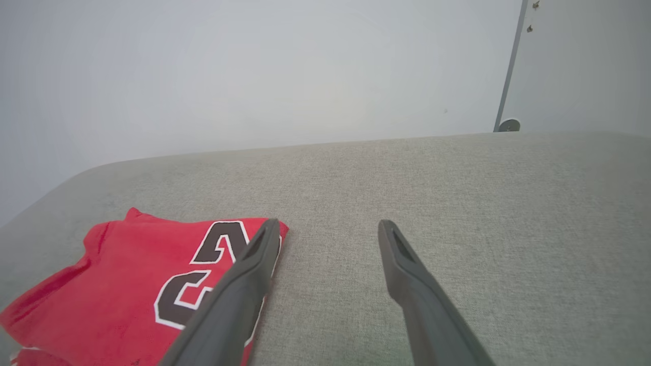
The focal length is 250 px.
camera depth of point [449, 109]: 20.6 inches
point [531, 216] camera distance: 8.6 inches
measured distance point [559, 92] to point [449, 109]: 8.5 inches
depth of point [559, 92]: 19.1 inches
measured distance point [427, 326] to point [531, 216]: 8.7 inches
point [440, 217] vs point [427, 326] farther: point [440, 217]
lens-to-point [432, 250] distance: 8.2 inches
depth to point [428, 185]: 10.7 inches
